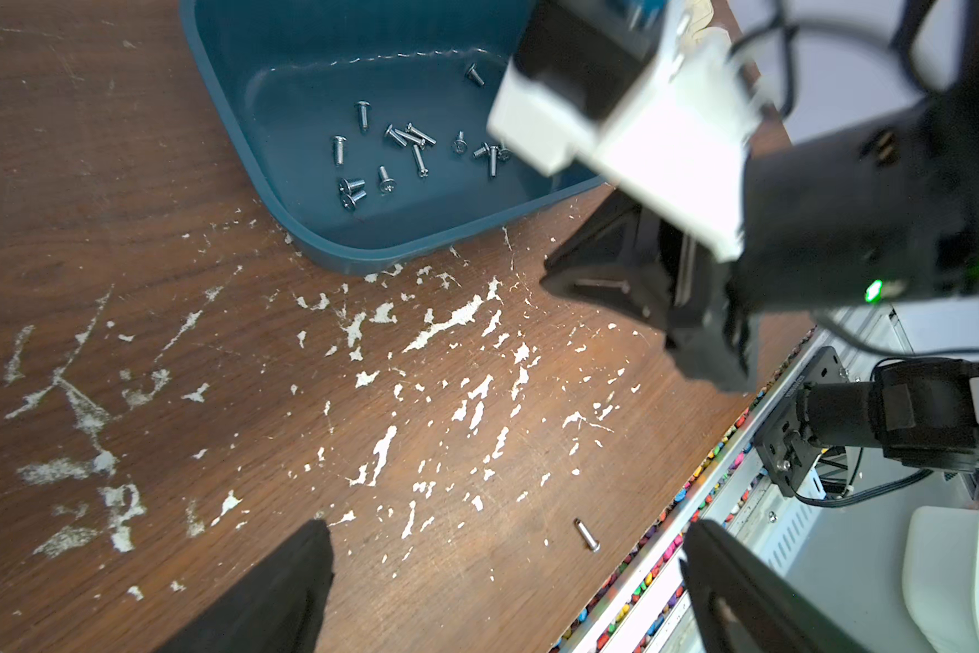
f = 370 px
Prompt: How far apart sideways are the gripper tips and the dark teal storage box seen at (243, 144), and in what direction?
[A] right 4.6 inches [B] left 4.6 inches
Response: [B]

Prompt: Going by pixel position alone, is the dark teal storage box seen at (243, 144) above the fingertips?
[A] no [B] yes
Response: [B]

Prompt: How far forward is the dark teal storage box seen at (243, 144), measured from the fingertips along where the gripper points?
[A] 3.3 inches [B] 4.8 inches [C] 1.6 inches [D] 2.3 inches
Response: [B]

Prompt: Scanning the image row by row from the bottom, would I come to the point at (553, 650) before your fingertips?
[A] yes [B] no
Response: [A]

